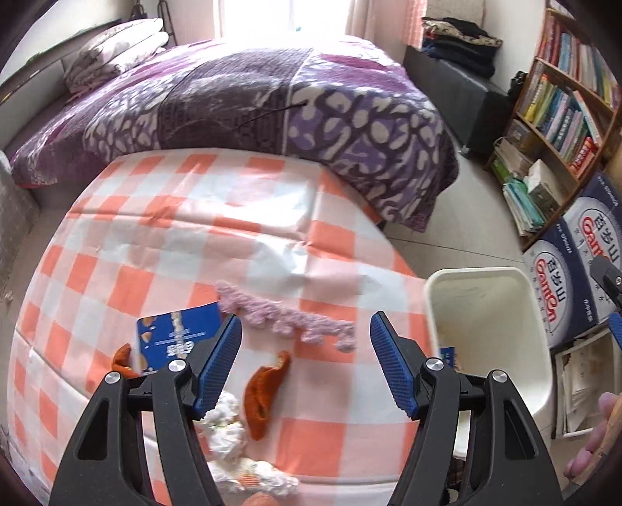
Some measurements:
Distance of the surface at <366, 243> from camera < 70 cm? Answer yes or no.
yes
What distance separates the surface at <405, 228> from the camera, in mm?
The depth is 632 mm.
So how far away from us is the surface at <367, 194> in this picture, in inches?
It's 16.9 in away.
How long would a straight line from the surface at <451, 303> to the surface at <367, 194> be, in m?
Somewhere around 0.245 m.
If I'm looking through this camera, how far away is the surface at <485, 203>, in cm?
Roughly 72.9 cm from the viewpoint.
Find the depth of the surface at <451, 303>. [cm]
32.6 cm, roughly.
